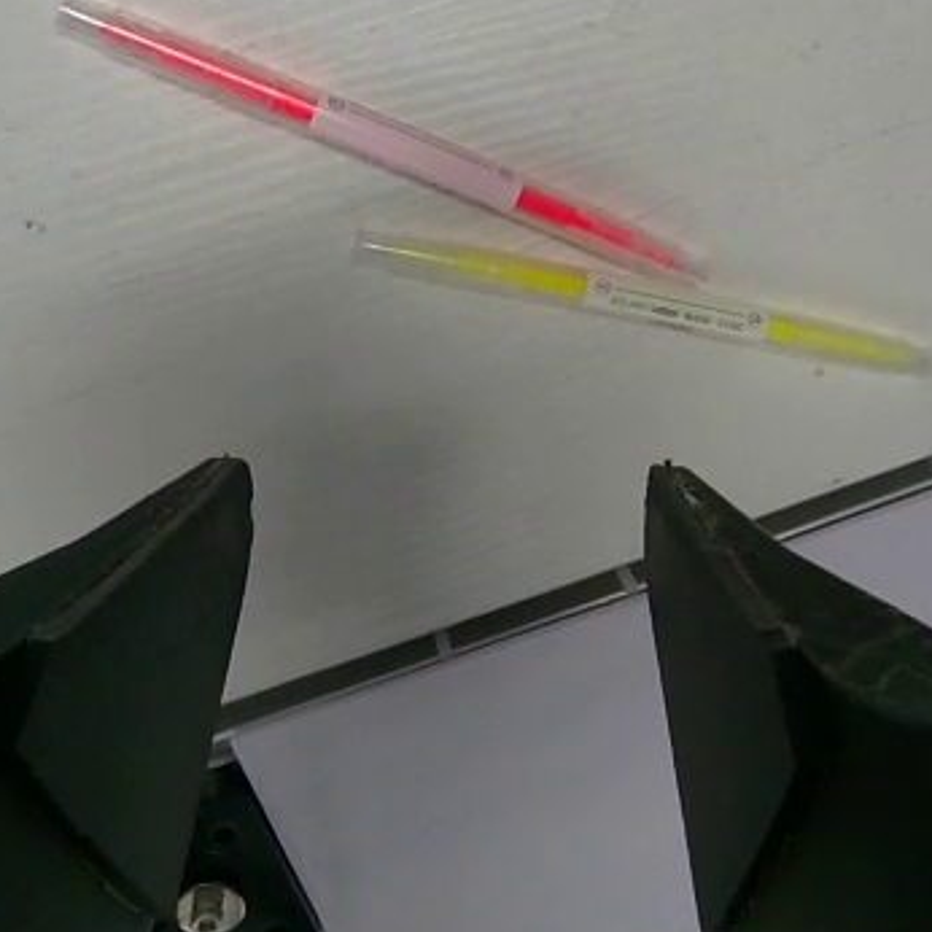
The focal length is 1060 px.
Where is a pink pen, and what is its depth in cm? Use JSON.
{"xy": [348, 127], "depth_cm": 22.7}
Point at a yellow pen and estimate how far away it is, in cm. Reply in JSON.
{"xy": [653, 303], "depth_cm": 25.8}
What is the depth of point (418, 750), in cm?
29.0
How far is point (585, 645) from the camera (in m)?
0.291
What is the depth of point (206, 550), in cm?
12.7
